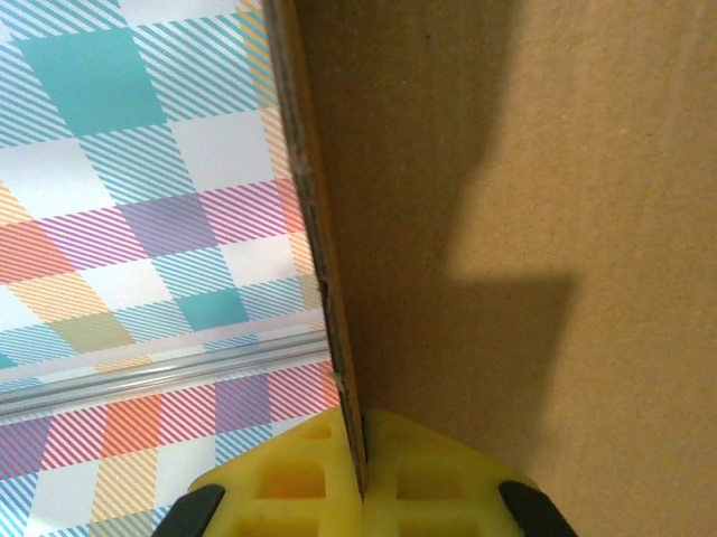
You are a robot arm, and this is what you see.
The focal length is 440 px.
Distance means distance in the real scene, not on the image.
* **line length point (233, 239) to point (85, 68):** 239 mm.
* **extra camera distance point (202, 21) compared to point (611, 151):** 269 mm.
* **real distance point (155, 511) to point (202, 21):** 616 mm.
